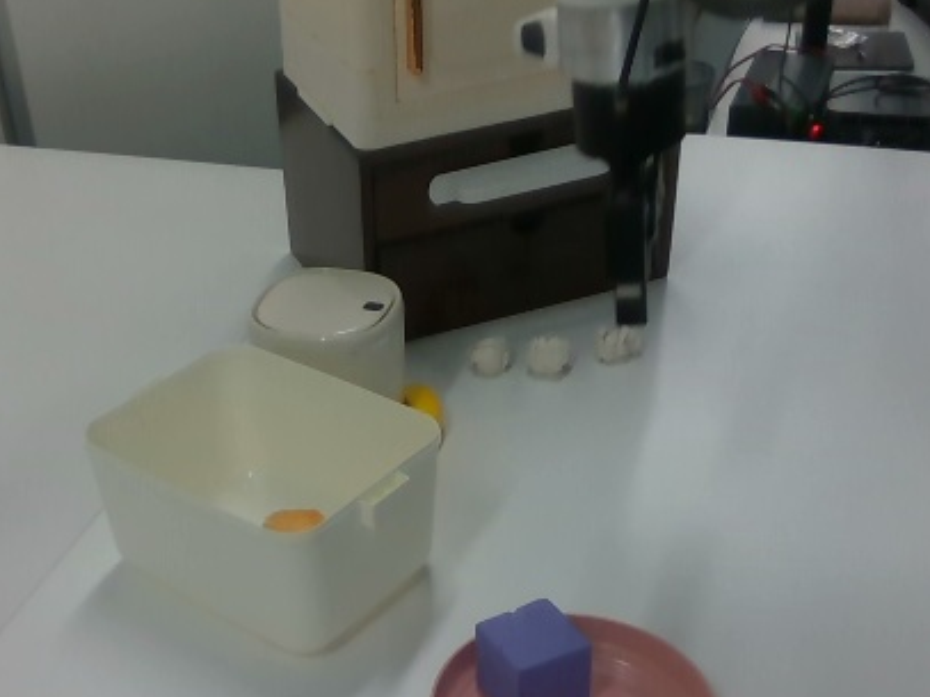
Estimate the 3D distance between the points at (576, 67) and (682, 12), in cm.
7.2
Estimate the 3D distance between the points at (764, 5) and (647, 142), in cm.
15.6
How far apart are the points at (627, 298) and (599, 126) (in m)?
0.118
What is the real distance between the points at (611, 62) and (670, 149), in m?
0.077
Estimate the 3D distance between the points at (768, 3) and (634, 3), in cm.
11.9
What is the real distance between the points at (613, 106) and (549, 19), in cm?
7.3
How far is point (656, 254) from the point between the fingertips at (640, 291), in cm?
4.5
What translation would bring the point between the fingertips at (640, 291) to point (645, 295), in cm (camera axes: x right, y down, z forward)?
-0.8, 1.1, -5.3
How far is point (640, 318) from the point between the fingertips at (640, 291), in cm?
5.6
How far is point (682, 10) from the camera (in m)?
0.881
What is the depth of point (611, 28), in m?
0.877
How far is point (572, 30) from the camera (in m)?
0.896
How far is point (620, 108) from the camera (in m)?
0.917
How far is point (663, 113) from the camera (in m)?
0.915
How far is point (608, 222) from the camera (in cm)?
92.4
